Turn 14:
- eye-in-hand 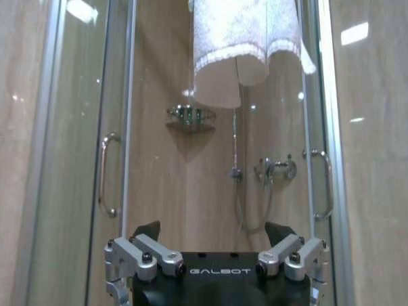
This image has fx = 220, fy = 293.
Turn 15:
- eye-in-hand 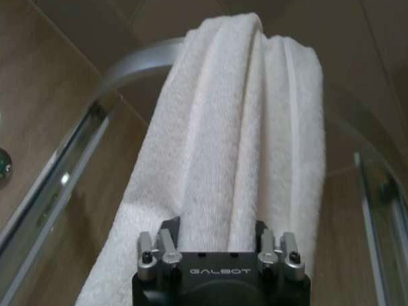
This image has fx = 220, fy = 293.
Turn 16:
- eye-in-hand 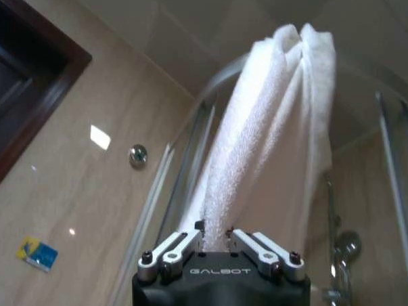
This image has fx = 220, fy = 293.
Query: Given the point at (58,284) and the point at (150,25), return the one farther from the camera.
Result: point at (150,25)
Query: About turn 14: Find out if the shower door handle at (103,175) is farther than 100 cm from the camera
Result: no
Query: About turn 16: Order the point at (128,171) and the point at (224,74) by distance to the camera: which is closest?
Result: point at (224,74)
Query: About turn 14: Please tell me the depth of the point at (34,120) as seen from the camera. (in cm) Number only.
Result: 76.6
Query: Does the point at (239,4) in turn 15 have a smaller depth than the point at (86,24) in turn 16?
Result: yes
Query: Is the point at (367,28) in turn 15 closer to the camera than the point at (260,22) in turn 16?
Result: yes
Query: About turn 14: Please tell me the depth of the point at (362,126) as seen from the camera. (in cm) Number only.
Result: 94.4
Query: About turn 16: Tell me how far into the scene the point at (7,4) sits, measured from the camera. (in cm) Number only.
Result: 102.2
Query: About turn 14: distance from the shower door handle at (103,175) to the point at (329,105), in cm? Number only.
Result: 93.3
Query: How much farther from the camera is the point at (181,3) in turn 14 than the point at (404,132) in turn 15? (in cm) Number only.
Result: 79.9
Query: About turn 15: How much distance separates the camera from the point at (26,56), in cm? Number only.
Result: 80.3
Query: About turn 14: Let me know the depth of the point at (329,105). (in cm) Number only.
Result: 97.7
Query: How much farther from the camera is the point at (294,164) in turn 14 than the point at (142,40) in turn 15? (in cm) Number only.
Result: 29.2
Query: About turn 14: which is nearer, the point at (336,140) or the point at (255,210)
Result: point at (336,140)
